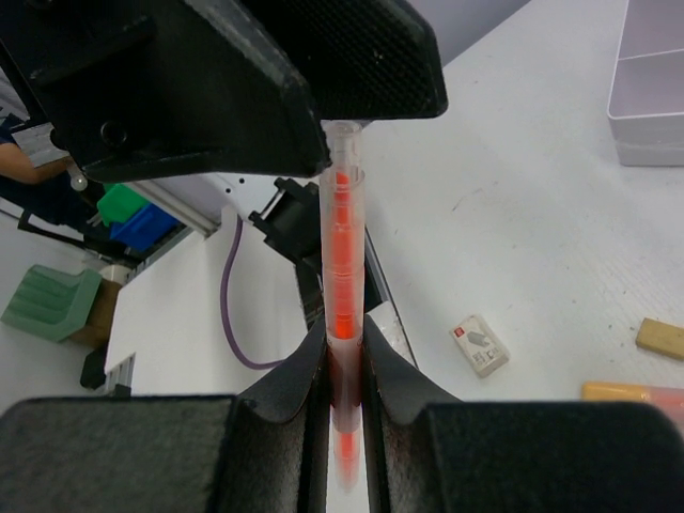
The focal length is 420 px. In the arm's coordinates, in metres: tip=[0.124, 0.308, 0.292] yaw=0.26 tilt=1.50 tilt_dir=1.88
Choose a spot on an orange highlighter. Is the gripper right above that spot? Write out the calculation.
Orange highlighter: at (343, 211)
Going straight down, the gripper lands at: (346, 313)
Gap right in the image ≈ 0.039 m
Gap up in the image ≈ -0.012 m (measured in the arm's xy plane; from this camera angle, the point appears above the landing spot)
Image right, in the arm's axes = (cos(yaw), sin(yaw)) = (cos(0.26), sin(0.26)) = (0.966, 0.257)
Image up, in the arm's axes = (-sin(yaw), cos(yaw)) = (-0.257, 0.966)
Move = gap right × image right + gap up × image up = 0.039 × (0.966, 0.257) + (-0.012) × (-0.257, 0.966) = (0.041, -0.002) m
Target = tip + move = (0.124, 0.308) + (0.041, -0.002) = (0.165, 0.306) m
Distance to move = √(0.041² + (-0.002)²) = 0.041 m
Lined up (within 0.02 m)? 0.041 ≥ 0.02, so no
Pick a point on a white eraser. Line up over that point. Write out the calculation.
White eraser: at (483, 347)
Going straight down, the gripper lands at: (346, 313)
Gap right in the image ≈ -0.032 m (measured in the arm's xy plane; from this camera angle, the point appears right of the landing spot)
Gap up in the image ≈ 0.089 m (measured in the arm's xy plane; from this camera angle, the point appears below the landing spot)
Image right, in the arm's axes = (cos(yaw), sin(yaw)) = (cos(0.26), sin(0.26)) = (0.966, 0.257)
Image up, in the arm's axes = (-sin(yaw), cos(yaw)) = (-0.257, 0.966)
Move = gap right × image right + gap up × image up = -0.032 × (0.966, 0.257) + 0.089 × (-0.257, 0.966) = (-0.054, 0.078) m
Target = tip + move = (0.124, 0.308) + (-0.054, 0.078) = (0.070, 0.386) m
Distance to move = √((-0.054)² + 0.078²) = 0.095 m
Lined up to begin with (within 0.02 m)? 0.095 ≥ 0.02, so no
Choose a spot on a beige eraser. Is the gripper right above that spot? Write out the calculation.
Beige eraser: at (658, 337)
Going straight down, the gripper lands at: (346, 313)
Gap right in the image ≈ 0.102 m
Gap up in the image ≈ 0.066 m (measured in the arm's xy plane; from this camera angle, the point appears below the landing spot)
Image right, in the arm's axes = (cos(yaw), sin(yaw)) = (cos(0.26), sin(0.26)) = (0.966, 0.257)
Image up, in the arm's axes = (-sin(yaw), cos(yaw)) = (-0.257, 0.966)
Move = gap right × image right + gap up × image up = 0.102 × (0.966, 0.257) + 0.066 × (-0.257, 0.966) = (0.082, 0.090) m
Target = tip + move = (0.124, 0.308) + (0.082, 0.090) = (0.206, 0.398) m
Distance to move = √(0.082² + 0.090²) = 0.122 m
Lined up (within 0.02 m)? 0.122 ≥ 0.02, so no
